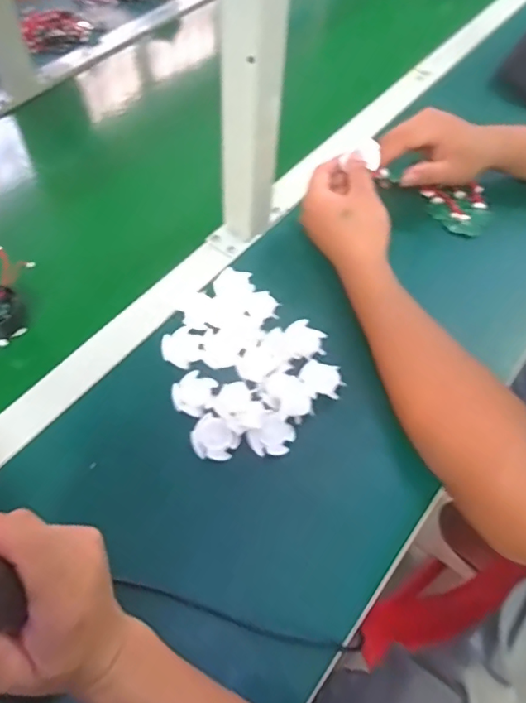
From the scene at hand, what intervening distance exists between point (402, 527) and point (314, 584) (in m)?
0.084

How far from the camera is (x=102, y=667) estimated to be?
1.104 ft

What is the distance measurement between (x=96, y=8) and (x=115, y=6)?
1.76 inches

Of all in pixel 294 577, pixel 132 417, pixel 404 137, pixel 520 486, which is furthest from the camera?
pixel 404 137

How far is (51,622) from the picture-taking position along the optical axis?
0.943 feet

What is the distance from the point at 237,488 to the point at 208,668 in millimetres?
130

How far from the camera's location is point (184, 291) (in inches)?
21.82

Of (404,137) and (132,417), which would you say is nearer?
(132,417)

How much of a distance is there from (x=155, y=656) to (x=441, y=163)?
536 mm

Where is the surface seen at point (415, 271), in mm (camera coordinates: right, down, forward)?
(175, -94, 625)

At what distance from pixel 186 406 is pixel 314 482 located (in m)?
0.130

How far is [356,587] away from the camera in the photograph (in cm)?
43.9

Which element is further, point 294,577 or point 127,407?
point 127,407

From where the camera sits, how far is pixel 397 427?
0.491 m

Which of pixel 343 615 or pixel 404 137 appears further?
pixel 404 137

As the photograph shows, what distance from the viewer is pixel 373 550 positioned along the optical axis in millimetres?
449

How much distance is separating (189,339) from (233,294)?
0.226 feet

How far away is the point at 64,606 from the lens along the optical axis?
0.289 meters

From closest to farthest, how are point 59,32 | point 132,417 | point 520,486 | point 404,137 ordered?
point 520,486
point 132,417
point 404,137
point 59,32

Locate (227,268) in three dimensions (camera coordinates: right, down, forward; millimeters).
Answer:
(-39, -91, 577)

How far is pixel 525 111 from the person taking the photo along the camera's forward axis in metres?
0.743

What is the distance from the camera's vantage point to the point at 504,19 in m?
0.875

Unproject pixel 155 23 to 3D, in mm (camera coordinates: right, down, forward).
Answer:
(-193, -587, 898)
